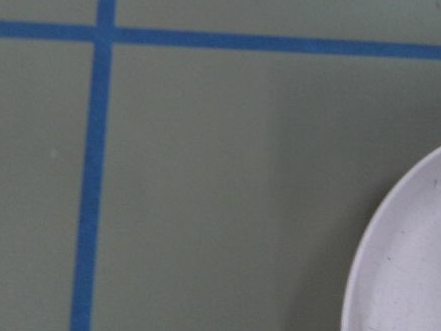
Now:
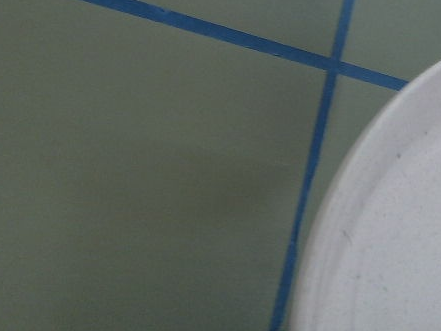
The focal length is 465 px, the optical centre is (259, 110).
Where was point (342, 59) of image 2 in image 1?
out of view
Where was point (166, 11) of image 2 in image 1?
out of view
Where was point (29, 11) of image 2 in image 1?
[419, 83]
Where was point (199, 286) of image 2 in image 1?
out of view
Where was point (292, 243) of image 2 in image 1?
out of view
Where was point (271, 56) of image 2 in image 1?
out of view
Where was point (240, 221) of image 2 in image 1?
out of view
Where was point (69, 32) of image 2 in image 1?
out of view
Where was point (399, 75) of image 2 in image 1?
out of view
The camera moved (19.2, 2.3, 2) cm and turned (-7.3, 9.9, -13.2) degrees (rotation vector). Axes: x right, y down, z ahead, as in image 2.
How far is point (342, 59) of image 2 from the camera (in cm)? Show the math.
In image 1: out of view, so can't triangulate
Depth ≈ 35.6 cm
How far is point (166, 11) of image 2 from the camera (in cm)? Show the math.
In image 1: out of view, so can't triangulate
Depth ≈ 30.7 cm
